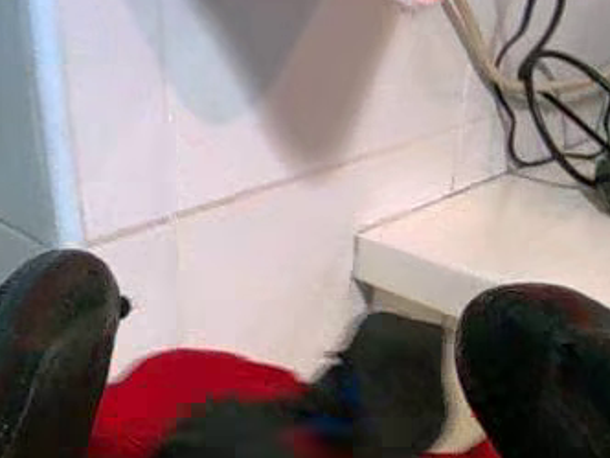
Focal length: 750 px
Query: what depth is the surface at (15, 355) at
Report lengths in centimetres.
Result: It's 6.9cm away.
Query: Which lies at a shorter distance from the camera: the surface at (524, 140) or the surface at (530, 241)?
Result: The surface at (530, 241) is the nearer one.
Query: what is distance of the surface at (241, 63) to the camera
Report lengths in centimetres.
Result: It's about 39.7cm away.
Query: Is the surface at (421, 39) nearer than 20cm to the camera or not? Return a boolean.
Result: false
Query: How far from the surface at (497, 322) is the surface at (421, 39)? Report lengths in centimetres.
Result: Looks like 44.1cm.
